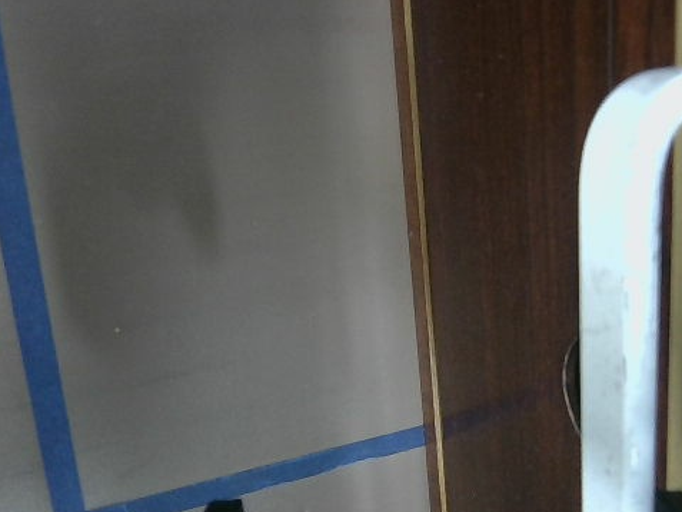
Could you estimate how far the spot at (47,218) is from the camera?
About 22.3cm

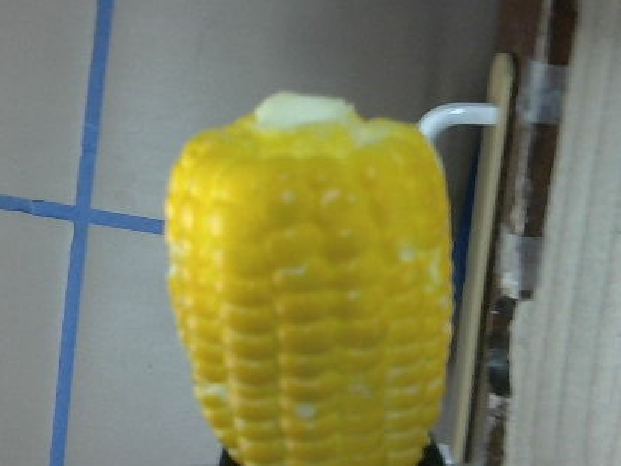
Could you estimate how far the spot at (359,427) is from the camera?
About 12.0cm

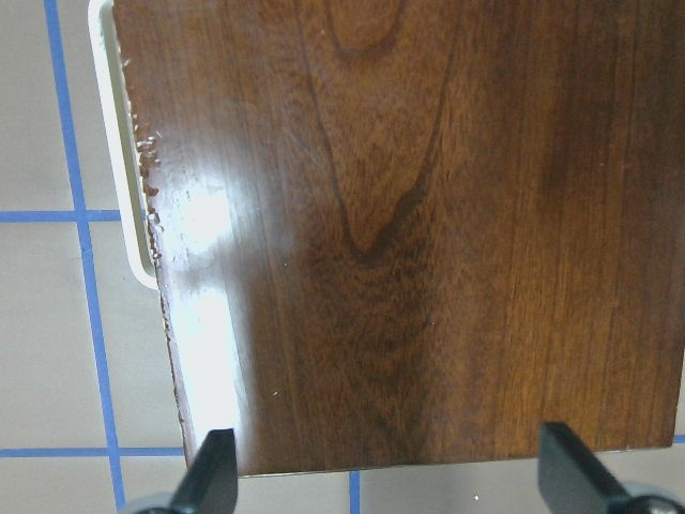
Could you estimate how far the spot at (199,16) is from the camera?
About 21.0cm

